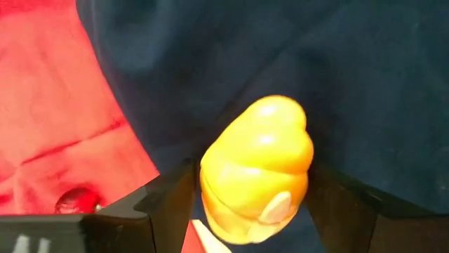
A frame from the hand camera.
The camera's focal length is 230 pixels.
Prompt: How do I reposition the tool tip sideways and up or down so it's aimed at the navy cloth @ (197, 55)?
Response: Left by 2.3 centimetres / up by 5.0 centimetres.

Prompt: Estimate the camera's range to the navy cloth.
Response: 9.2 centimetres.

